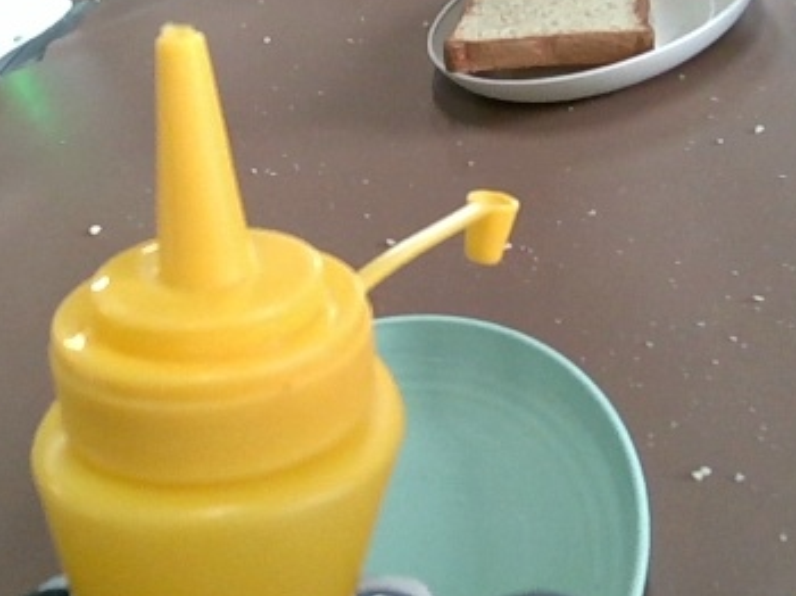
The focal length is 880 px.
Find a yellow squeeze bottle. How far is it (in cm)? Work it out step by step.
Pixel: (219, 435)
Endpoints: (51, 357), (385, 484)
Span in pixels = sqrt((385 - 51)^2 + (484 - 357)^2) = 357 px
True span ≈ 3.8 cm
Distance from the camera = focal length * true span / span in pixels = 880 * 3.8 / 357 = 9.4 cm
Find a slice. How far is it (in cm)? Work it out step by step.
Pixel: (558, 10)
Endpoints: (456, 28), (647, 1)
Span in pixels = sqrt((647 - 456)^2 + (28 - 1)^2) = 193 px
True span ≈ 11.0 cm
Distance from the camera = focal length * true span / span in pixels = 880 * 11.0 / 193 = 50.2 cm
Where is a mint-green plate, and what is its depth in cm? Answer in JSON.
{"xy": [517, 487], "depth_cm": 30.2}
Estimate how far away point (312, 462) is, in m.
0.092
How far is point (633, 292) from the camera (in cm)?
36.3
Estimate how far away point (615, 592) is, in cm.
24.8
